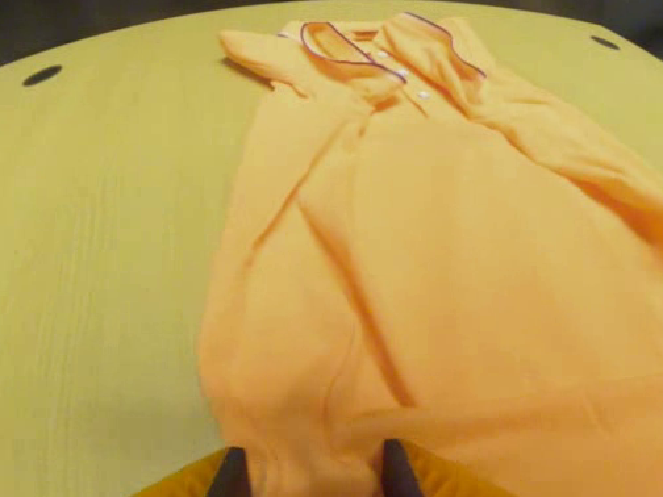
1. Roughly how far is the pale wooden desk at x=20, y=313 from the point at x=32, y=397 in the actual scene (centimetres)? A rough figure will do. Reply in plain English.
The straight-line distance between the pale wooden desk at x=20, y=313 and the point at x=32, y=397 is 6 centimetres.
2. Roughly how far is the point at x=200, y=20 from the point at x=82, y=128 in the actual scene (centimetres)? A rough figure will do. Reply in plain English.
The straight-line distance between the point at x=200, y=20 and the point at x=82, y=128 is 32 centimetres.
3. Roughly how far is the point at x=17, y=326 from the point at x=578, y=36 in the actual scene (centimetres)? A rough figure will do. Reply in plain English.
The straight-line distance between the point at x=17, y=326 and the point at x=578, y=36 is 83 centimetres.
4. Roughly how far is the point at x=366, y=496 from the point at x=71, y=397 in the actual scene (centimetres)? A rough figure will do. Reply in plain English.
The straight-line distance between the point at x=366, y=496 and the point at x=71, y=397 is 14 centimetres.
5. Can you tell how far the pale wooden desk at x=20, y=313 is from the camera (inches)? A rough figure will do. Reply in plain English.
The z-distance from the camera to the pale wooden desk at x=20, y=313 is 7 inches.
